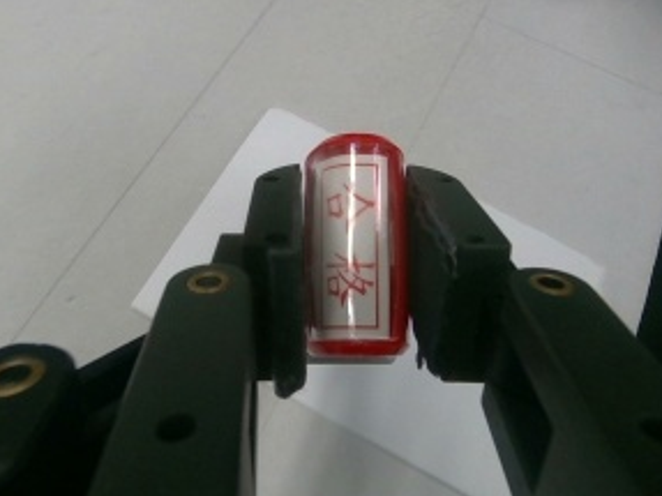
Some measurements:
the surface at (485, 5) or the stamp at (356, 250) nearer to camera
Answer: The stamp at (356, 250)
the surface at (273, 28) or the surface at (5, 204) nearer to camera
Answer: The surface at (5, 204)
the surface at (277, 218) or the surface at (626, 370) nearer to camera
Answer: The surface at (626, 370)
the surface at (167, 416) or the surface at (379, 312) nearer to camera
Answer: The surface at (167, 416)
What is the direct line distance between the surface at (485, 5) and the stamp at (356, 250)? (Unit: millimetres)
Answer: Approximately 204 millimetres
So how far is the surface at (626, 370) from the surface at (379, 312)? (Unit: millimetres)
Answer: Approximately 48 millimetres
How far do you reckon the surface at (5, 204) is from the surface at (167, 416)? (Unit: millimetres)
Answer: Approximately 179 millimetres
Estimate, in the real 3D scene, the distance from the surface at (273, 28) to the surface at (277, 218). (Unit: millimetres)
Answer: Approximately 171 millimetres
